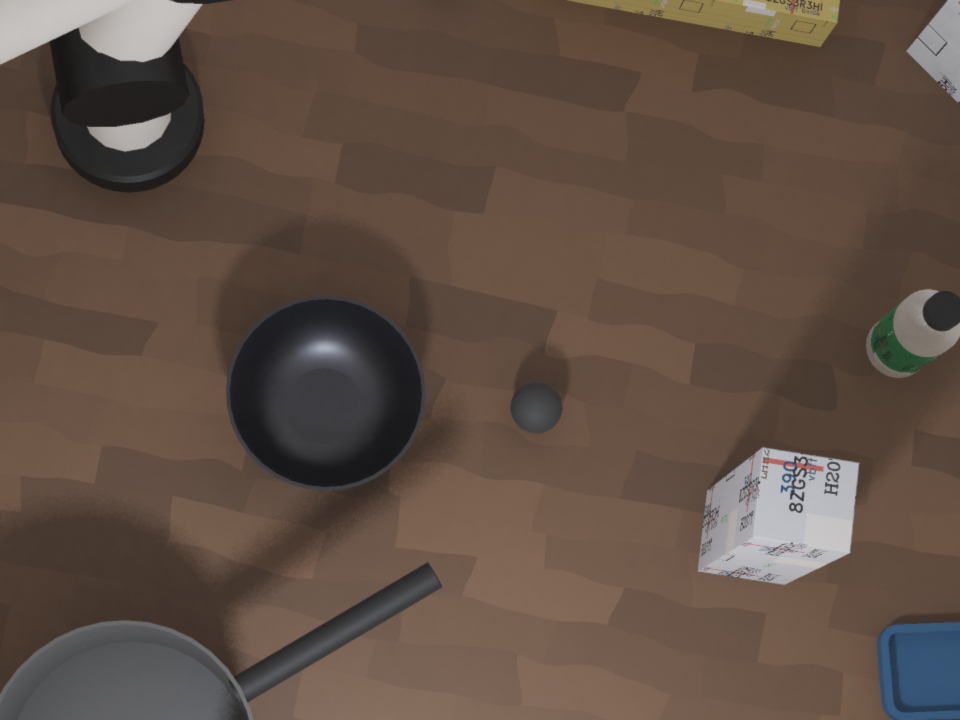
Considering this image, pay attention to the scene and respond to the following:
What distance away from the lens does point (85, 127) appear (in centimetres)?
174.4

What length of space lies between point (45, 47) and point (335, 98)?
247 millimetres

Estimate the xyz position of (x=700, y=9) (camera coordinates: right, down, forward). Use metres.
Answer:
(0.189, -0.300, 1.823)

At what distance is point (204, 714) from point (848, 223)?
26.83 inches

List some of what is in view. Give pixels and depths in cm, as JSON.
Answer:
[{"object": "bowl", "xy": [325, 393], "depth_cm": 174.7}, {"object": "bottle", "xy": [914, 333], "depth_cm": 170.4}]

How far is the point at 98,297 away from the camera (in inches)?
68.89

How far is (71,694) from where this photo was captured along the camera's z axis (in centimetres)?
167.4

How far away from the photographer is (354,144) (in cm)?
180.1

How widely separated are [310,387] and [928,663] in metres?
0.555

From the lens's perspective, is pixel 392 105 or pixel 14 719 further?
pixel 392 105

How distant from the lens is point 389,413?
1.738m

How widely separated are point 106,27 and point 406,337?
1.167 feet

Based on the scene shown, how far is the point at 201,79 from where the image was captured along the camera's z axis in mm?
1800

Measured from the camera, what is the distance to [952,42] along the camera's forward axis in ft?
5.898

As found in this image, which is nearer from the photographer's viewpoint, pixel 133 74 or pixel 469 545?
pixel 133 74

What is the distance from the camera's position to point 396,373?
1736mm

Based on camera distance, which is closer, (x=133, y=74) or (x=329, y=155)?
(x=133, y=74)

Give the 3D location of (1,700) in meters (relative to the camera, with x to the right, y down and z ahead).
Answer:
(-0.350, 0.249, 1.560)
